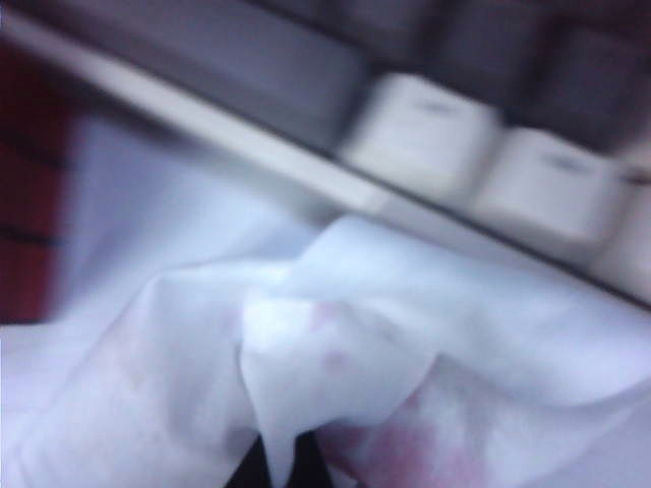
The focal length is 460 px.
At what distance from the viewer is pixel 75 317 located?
0.370 feet

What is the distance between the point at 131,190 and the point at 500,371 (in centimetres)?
9.7

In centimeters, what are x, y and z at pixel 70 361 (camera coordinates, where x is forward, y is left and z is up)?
(10.7, 6.0, -2.7)

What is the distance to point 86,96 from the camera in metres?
0.11

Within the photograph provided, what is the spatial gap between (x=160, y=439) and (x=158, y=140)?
0.07m

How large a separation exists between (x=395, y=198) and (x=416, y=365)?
0.114ft

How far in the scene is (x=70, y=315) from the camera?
0.370 ft

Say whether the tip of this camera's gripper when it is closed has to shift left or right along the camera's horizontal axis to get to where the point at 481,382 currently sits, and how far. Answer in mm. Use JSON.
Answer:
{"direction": "right", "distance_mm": 40}

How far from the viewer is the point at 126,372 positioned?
99 mm

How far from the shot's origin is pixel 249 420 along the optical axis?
96 mm

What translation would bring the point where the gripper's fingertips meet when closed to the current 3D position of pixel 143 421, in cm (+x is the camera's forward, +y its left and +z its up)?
(0.2, 3.0, 0.0)

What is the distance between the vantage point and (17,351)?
11.1cm

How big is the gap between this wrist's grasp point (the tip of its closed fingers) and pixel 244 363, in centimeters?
1.5

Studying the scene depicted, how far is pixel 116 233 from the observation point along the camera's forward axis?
0.12 m

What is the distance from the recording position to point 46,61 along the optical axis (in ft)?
0.33

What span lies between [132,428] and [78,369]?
18mm

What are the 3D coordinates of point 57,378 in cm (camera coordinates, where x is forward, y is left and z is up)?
(10.5, 6.2, -3.1)

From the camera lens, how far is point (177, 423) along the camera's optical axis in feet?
0.32

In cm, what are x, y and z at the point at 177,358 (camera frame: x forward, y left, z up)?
(9.8, 3.3, -2.5)

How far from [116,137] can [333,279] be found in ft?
0.23

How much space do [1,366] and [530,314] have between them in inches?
4.77
